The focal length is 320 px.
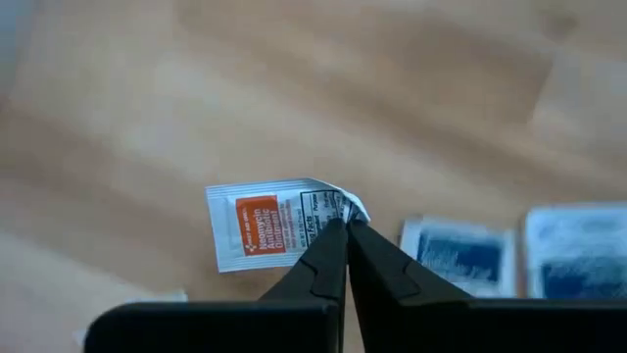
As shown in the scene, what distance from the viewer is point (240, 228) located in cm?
14.1

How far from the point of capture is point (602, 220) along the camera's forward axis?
0.141 meters

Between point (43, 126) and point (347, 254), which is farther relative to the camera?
point (43, 126)

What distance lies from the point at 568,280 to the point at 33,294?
23.8 centimetres

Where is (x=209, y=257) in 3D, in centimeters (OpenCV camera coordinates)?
(-5.0, 3.6, 14.1)

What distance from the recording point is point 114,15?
0.149 meters

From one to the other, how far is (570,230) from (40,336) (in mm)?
240

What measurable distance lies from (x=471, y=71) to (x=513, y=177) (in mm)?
52

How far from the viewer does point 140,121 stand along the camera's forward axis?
146 millimetres

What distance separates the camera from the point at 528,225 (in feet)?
0.463

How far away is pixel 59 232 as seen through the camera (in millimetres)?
143

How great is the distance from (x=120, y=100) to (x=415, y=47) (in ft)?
0.458

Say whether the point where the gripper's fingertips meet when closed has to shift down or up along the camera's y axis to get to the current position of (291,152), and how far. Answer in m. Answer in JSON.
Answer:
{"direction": "up", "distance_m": 0.030}

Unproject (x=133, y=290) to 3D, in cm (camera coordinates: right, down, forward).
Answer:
(-8.3, 5.1, 14.1)

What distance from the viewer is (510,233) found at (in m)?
0.141

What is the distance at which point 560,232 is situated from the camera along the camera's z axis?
14.0cm

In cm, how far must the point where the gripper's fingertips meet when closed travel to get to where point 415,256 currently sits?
4.8

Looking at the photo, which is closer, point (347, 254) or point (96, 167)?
point (347, 254)

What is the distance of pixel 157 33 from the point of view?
0.149 meters

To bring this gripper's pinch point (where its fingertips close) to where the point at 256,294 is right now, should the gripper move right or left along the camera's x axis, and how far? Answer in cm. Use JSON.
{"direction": "left", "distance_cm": 3.9}

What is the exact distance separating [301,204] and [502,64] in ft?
0.371

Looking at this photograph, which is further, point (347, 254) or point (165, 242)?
point (165, 242)

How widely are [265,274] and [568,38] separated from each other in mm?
177

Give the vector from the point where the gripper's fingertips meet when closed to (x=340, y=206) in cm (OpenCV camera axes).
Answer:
(-0.2, -0.6, 3.0)

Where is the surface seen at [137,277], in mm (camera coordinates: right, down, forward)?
(-82, 45, 141)
